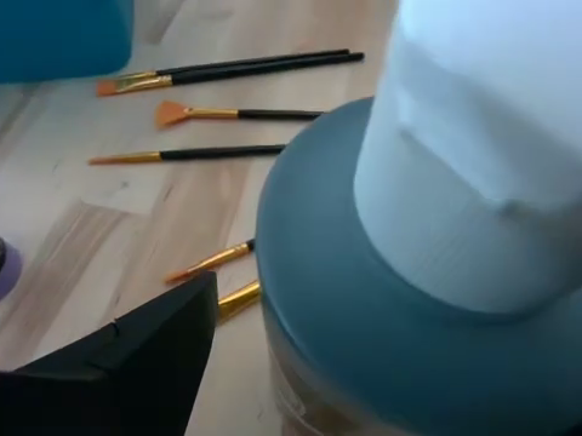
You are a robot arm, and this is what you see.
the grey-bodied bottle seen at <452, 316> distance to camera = 6cm
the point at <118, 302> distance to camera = 18cm
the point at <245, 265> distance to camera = 19cm
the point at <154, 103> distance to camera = 24cm
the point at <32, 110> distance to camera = 23cm
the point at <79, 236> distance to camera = 19cm
